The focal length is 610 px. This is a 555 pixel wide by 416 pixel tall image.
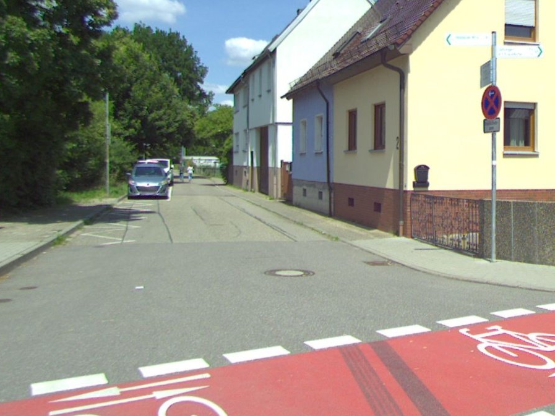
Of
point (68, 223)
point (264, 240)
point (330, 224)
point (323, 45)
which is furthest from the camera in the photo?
point (323, 45)

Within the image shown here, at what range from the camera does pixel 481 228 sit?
10726 mm

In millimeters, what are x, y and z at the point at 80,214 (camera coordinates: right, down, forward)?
(-5691, 127, 19609)

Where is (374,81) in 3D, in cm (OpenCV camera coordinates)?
(258, -326, 1609)

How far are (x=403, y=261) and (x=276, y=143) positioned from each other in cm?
1915

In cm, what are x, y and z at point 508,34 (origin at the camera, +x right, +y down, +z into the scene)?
(571, -414, 1432)

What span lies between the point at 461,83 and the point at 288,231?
225 inches

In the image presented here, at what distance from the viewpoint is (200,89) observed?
252 ft

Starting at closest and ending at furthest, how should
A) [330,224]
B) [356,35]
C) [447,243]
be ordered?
[447,243] → [330,224] → [356,35]

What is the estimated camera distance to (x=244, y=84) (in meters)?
39.7

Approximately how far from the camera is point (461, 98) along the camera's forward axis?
552 inches

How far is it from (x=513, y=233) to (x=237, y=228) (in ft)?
27.5

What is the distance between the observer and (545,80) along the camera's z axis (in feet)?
47.2

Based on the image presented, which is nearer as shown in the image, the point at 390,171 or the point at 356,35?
the point at 390,171

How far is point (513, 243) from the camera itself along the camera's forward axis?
992 cm

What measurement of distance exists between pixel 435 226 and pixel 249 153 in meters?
25.2

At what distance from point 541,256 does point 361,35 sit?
1227 centimetres

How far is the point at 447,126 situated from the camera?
14052 millimetres

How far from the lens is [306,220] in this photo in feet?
61.3

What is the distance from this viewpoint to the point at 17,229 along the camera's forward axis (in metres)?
15.1

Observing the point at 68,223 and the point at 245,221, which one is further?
the point at 245,221

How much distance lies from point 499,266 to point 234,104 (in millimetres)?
37254
